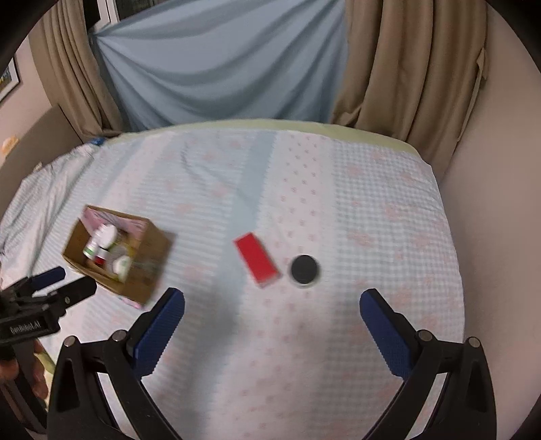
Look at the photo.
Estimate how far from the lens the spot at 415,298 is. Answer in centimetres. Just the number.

32.9

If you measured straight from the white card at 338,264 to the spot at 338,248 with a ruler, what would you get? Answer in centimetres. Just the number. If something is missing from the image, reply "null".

null

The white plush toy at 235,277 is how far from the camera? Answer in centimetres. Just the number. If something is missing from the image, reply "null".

null

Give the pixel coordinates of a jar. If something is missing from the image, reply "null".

304,268

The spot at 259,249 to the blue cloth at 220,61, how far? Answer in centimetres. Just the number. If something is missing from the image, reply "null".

83.2

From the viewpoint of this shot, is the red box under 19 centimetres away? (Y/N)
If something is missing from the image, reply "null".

N

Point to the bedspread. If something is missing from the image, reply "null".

372,210

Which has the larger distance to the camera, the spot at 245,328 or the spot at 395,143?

spot at 395,143

